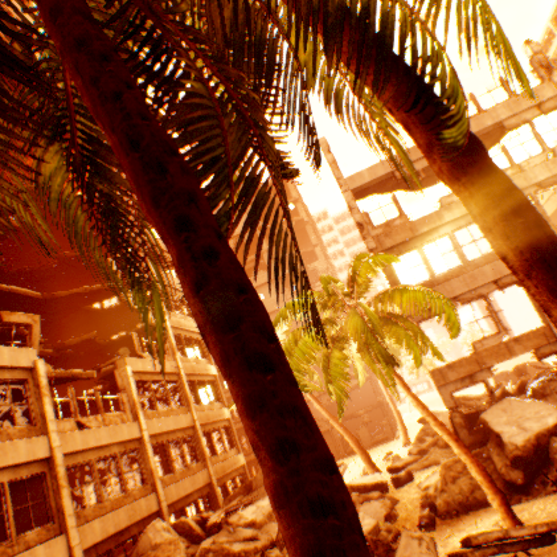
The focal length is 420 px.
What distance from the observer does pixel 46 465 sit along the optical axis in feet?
44.7

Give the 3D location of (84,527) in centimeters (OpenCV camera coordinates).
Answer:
(-617, 796, 1371)

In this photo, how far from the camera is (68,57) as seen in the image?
5.03 ft

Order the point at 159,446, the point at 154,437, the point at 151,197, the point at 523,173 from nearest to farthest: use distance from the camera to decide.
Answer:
the point at 151,197
the point at 523,173
the point at 154,437
the point at 159,446

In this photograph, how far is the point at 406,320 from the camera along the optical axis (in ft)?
42.8

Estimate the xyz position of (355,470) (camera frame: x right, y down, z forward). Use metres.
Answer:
(5.02, 12.43, 26.83)

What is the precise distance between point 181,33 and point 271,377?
2348 mm

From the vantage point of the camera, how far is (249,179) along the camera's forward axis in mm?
3244

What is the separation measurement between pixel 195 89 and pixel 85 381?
33.3 meters

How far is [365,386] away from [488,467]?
35299 mm

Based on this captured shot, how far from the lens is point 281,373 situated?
3.95 feet

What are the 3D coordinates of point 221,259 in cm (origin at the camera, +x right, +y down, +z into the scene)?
(-16, -5, 127)

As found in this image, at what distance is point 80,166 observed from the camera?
10.7 feet

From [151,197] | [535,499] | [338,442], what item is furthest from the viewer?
[338,442]

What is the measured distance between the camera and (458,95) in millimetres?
2397

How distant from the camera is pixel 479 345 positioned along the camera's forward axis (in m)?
16.2

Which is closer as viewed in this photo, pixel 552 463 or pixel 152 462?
pixel 552 463

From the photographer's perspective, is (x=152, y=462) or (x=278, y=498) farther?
(x=152, y=462)

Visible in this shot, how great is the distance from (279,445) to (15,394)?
19544mm

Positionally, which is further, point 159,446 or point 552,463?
point 159,446

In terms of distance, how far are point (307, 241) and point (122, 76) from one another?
2087 inches

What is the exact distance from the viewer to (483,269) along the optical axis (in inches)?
658

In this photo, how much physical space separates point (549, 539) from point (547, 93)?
1730 centimetres
